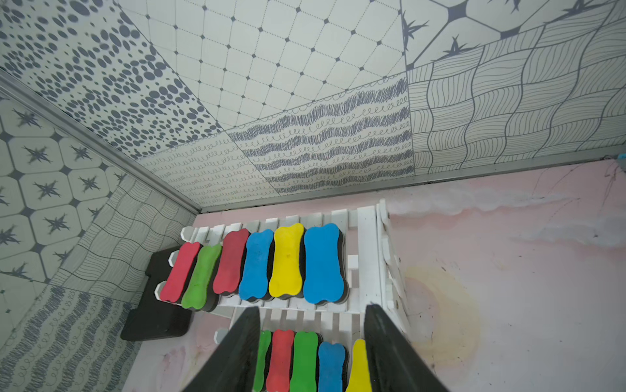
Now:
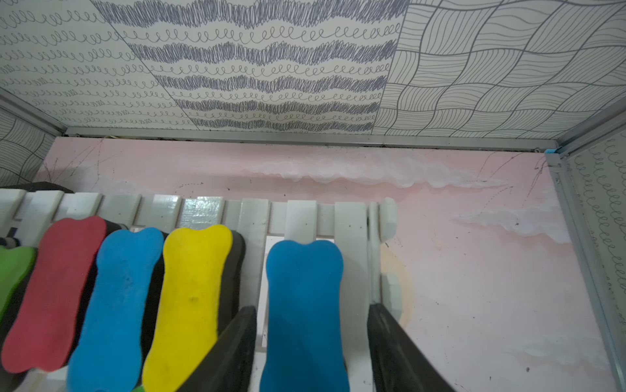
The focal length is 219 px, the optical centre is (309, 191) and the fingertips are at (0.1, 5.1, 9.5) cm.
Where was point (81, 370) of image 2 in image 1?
[244, 288]
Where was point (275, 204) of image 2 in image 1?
[325, 214]
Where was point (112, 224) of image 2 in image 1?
[250, 232]
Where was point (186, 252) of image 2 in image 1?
[284, 235]
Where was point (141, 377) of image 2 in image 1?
[268, 289]
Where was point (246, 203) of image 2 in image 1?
[310, 216]
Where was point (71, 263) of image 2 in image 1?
[236, 248]
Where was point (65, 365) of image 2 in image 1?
[236, 290]
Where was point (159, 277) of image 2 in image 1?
[272, 248]
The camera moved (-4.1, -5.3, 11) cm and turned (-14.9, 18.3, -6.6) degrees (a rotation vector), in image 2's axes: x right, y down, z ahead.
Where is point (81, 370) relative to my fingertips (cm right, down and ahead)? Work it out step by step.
Match in image 1: (244, 288)
Lens distortion: small
With the camera's turn undone = (244, 288) rotated by (14.9, -18.3, 6.6) degrees = (157, 223)
Shift in y = 223 - 370 = -147 px
Pixels from centre = 223 - 191 = 32 px
Depth = (focal length * move down - pixels from centre * move ahead) / shift = (219 * (-5.3) - 32 * 11) / (-147) = (-1160.7 - 352) / (-147) = -1512.7 / (-147) = 10.3 cm
Right of the camera ~ -10.7 cm
Down from the camera ~ 7.8 cm
From the fingertips = (right, down, depth) - fingertips = (-10.7, 7.8, 10.3) - (0.1, 5.1, 9.5) = (-10.8, 2.7, 0.8) cm
Between the fingers? no
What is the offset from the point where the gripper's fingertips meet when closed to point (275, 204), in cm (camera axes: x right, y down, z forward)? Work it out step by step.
Match in image 1: (325, 214)
Lens distortion: small
With the camera's turn undone = (325, 214) rotated by (14.9, -18.3, 6.6) degrees = (254, 154)
Shift in y = 154 - 204 = -50 px
Pixels from centre = 154 - 191 = -37 px
Depth = (focal length * move down - pixels from centre * move ahead) / shift = (219 * (-5.3) - (-37) * 11) / (-50) = (-1160.7 - (-407)) / (-50) = -753.7 / (-50) = 15.1 cm
Right of the camera = (x - centre x) * depth / focal length = (275 - 309) * 15.1 / 219 = -2.3 cm
Down from the camera = (y - centre y) * depth / focal length = (204 - 191) * 15.1 / 219 = 0.9 cm
From the fingertips = (right, down, depth) - fingertips = (-2.3, 0.9, 15.1) - (0.1, 5.1, 9.5) = (-2.4, -4.2, 5.6) cm
Between the fingers? no
